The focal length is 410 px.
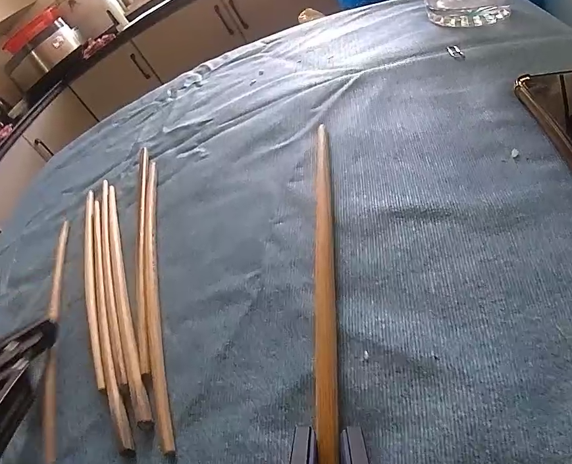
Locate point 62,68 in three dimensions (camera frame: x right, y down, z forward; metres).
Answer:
(-0.916, -0.736, 1.406)

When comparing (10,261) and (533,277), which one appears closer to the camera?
(533,277)

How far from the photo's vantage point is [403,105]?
0.774 ft

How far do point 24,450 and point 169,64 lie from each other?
148.0 centimetres

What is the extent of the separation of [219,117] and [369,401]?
0.279m

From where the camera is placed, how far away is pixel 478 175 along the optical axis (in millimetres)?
172

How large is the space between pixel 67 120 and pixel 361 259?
1626 mm

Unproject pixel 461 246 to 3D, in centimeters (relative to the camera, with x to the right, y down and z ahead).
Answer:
(6.9, 0.3, 14.9)

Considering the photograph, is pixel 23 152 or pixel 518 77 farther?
pixel 23 152

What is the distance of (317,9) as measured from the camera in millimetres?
1233

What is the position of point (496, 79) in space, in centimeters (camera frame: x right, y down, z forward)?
(12.8, -10.6, 22.2)

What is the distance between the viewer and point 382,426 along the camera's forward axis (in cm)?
11.4

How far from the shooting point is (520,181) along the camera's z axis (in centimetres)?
15.9

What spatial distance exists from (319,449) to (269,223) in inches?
4.76

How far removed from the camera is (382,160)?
205 mm

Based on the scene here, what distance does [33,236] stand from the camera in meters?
0.389

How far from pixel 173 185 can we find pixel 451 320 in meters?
0.220

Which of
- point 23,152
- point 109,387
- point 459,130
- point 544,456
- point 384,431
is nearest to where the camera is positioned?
point 544,456

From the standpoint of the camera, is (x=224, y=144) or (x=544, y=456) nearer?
(x=544, y=456)

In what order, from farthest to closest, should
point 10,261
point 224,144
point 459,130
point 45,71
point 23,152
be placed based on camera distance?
1. point 45,71
2. point 23,152
3. point 10,261
4. point 224,144
5. point 459,130

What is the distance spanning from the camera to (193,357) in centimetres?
16.9

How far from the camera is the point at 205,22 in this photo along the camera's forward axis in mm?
1290

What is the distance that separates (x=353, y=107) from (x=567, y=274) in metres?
0.174
